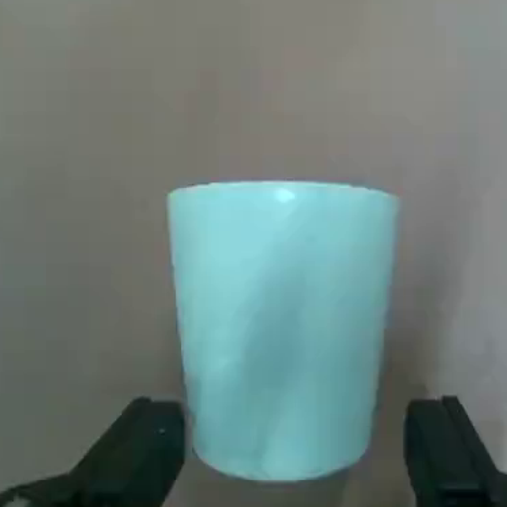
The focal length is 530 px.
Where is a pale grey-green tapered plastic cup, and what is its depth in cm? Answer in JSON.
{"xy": [283, 262], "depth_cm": 14.0}
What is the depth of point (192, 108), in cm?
22.9
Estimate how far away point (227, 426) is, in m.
0.142
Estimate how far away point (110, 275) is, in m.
0.219
